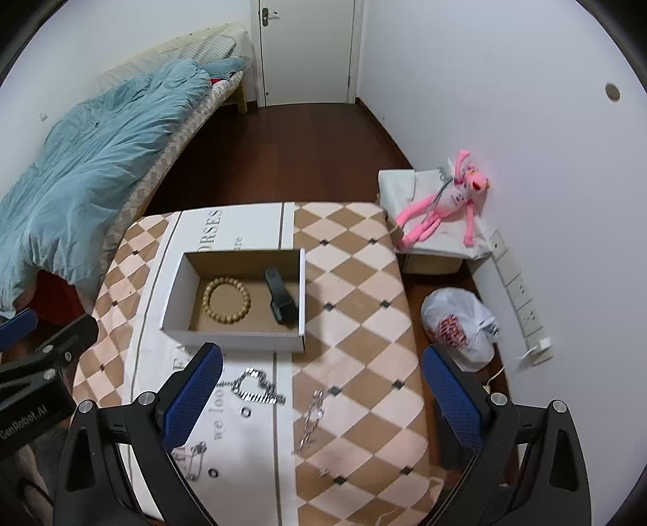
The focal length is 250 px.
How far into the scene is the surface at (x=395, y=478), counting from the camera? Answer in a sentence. From the lens, the surface at (x=395, y=478) is about 22.2cm away.
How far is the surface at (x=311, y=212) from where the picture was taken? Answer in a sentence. Relative to the camera, the surface at (x=311, y=212) sits at a depth of 46.2cm.
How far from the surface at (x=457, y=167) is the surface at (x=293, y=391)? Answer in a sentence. The distance of the surface at (x=293, y=391) from the surface at (x=457, y=167) is about 82.5cm.
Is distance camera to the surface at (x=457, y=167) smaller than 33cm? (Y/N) N
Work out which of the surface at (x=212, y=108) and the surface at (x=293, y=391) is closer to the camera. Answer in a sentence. The surface at (x=212, y=108) and the surface at (x=293, y=391) differ in depth, and the closer of them is the surface at (x=293, y=391).
